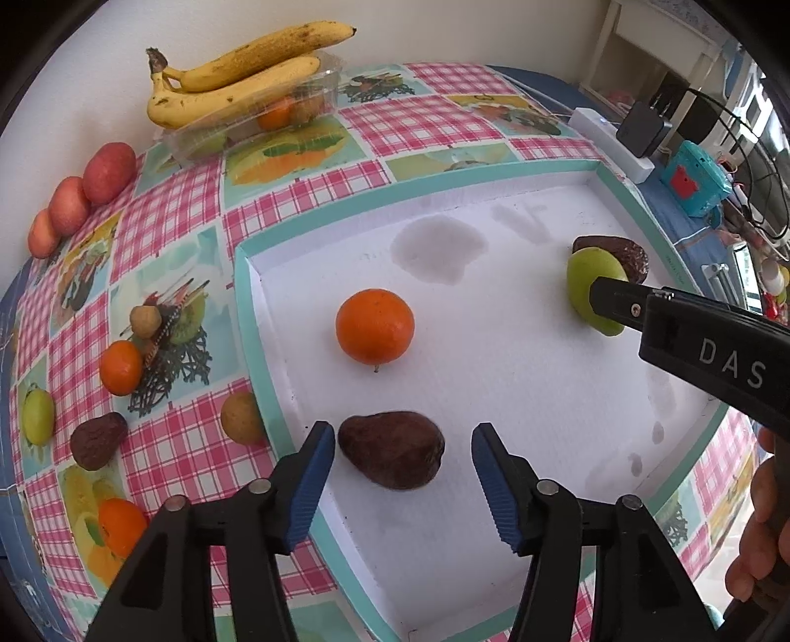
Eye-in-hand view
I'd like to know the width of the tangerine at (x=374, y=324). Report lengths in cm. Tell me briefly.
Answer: 3.4 cm wide.
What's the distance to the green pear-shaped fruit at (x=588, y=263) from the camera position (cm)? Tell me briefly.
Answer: Roughly 14.1 cm from the viewpoint.
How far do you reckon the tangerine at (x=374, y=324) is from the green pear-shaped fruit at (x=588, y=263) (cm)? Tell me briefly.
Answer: Roughly 12.2 cm in a straight line.
